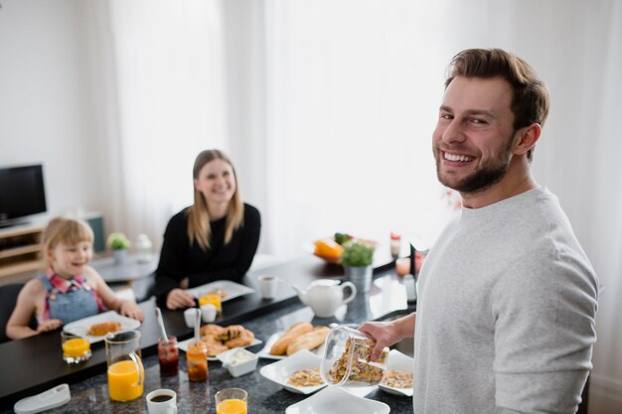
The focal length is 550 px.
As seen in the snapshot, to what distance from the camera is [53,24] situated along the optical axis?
5.45 metres

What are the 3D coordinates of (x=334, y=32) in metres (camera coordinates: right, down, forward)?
(0.17, -1.24, 3.89)

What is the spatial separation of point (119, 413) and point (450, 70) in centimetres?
118

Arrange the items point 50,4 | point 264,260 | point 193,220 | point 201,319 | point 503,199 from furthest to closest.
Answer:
point 50,4, point 264,260, point 193,220, point 201,319, point 503,199

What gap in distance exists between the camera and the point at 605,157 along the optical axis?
9.20 ft

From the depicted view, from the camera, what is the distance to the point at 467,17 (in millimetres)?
3146

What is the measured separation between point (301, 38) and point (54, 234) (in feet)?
8.16

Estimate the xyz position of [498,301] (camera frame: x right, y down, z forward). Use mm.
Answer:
(343, 173, 1003)

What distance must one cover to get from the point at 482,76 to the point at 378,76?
2683mm

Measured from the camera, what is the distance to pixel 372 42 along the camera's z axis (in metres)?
3.70

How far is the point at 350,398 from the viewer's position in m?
1.44

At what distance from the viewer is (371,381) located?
1.36 metres

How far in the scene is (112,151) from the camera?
5789 millimetres

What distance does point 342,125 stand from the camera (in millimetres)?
3984

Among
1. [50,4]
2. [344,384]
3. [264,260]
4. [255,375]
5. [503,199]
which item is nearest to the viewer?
[503,199]

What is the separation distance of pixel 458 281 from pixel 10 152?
522 cm

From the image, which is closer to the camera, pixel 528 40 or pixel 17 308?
pixel 17 308

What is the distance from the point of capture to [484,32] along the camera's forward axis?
3.08 metres

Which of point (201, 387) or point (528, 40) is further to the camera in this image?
point (528, 40)

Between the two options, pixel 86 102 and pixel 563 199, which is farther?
pixel 86 102

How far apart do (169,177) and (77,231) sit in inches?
122

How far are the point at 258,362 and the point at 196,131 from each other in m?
3.62

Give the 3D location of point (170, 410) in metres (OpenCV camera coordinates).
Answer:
(-0.34, 0.49, 1.32)
